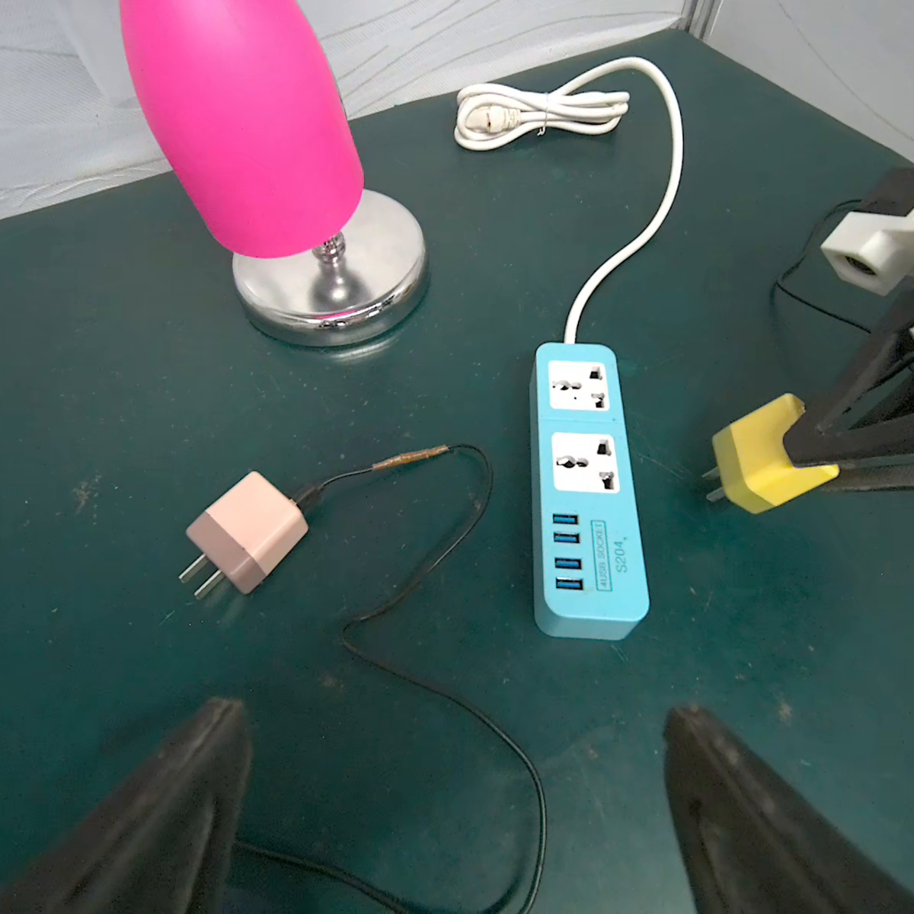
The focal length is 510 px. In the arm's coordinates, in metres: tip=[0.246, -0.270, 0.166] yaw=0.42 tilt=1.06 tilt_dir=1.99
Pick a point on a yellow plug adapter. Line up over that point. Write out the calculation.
Yellow plug adapter: pixel (749, 452)
Going straight down, the gripper lands at: (456, 783)
Gap right in the picture ≈ 0.146 m
Gap up in the picture ≈ 0.128 m
Picture right, in the arm's axes = (cos(yaw), sin(yaw)) = (cos(0.42), sin(0.42)) = (0.913, 0.408)
Picture up, in the arm's axes = (-sin(yaw), cos(yaw)) = (-0.408, 0.913)
Move = gap right * picture right + gap up * picture up = 0.146 * (0.913, 0.408) + 0.128 * (-0.408, 0.913) = (0.081, 0.176) m
Target = tip + move = (0.246, -0.270) + (0.081, 0.176) = (0.327, -0.094) m
Distance to move = sqrt(0.081^2 + 0.176^2) = 0.194 m
Lined up to begin with (within 0.02 m)? 0.194 >= 0.02, so no
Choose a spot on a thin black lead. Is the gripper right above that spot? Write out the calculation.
Thin black lead: pixel (490, 484)
Going straight down, the gripper lands at: (456, 783)
Gap right in the picture ≈ 0.020 m
Gap up in the picture ≈ 0.138 m
Picture right, in the arm's axes = (cos(yaw), sin(yaw)) = (cos(0.42), sin(0.42)) = (0.913, 0.408)
Picture up, in the arm's axes = (-sin(yaw), cos(yaw)) = (-0.408, 0.913)
Move = gap right * picture right + gap up * picture up = 0.020 * (0.913, 0.408) + 0.138 * (-0.408, 0.913) = (-0.038, 0.134) m
Target = tip + move = (0.246, -0.270) + (-0.038, 0.134) = (0.208, -0.136) m
Distance to move = sqrt((-0.038)^2 + 0.134^2) = 0.139 m
Lined up (within 0.02 m)? 0.139 >= 0.02, so no
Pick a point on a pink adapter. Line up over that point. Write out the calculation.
Pink adapter: pixel (247, 532)
Going straight down, the gripper lands at: (456, 783)
Gap right in the picture ≈ -0.105 m
Gap up in the picture ≈ 0.099 m
Picture right, in the arm's axes = (cos(yaw), sin(yaw)) = (cos(0.42), sin(0.42)) = (0.913, 0.408)
Picture up, in the arm's axes = (-sin(yaw), cos(yaw)) = (-0.408, 0.913)
Move = gap right * picture right + gap up * picture up = -0.105 * (0.913, 0.408) + 0.099 * (-0.408, 0.913) = (-0.136, 0.048) m
Target = tip + move = (0.246, -0.270) + (-0.136, 0.048) = (0.110, -0.222) m
Distance to move = sqrt((-0.136)^2 + 0.048^2) = 0.144 m
Lined up to begin with (within 0.02 m)? 0.144 >= 0.02, so no
